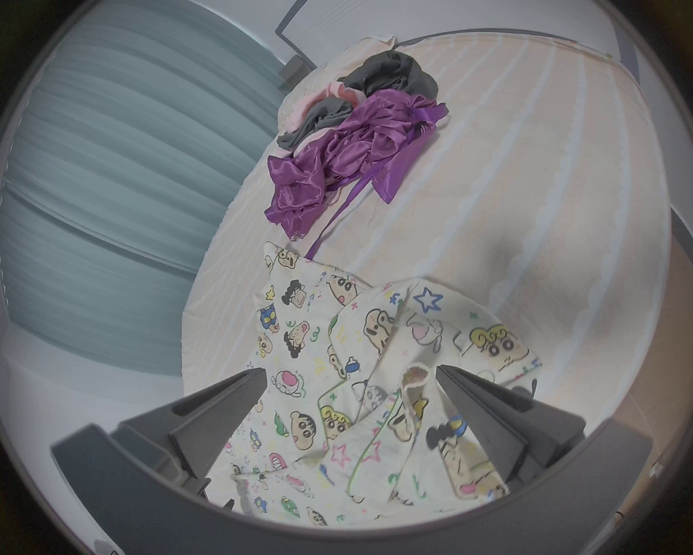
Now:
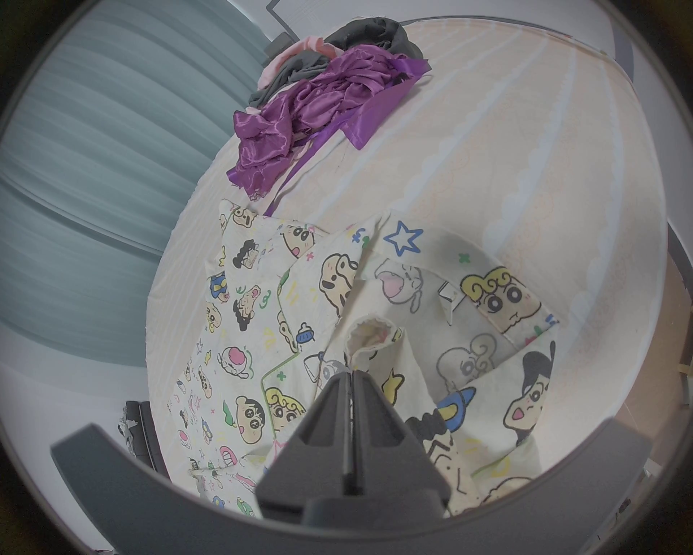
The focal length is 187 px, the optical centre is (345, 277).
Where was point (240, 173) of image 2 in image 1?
[278, 214]
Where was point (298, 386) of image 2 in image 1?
[347, 404]
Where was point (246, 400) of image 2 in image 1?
[299, 415]
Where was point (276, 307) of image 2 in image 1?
[326, 343]
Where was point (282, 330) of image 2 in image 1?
[332, 360]
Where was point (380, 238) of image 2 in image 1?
[411, 297]
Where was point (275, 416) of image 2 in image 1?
[328, 427]
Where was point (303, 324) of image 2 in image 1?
[351, 358]
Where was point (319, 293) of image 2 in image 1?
[363, 336]
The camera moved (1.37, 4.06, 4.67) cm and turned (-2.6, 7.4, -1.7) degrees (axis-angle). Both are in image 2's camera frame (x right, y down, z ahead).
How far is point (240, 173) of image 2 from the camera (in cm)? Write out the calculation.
Same point in image 1: (278, 214)
Lens distortion: too large to triangulate
Depth by eye ≈ 30.1 cm
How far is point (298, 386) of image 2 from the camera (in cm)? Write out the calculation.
Same point in image 1: (347, 404)
Lens distortion: too large to triangulate
Depth by eye ≈ 14.6 cm
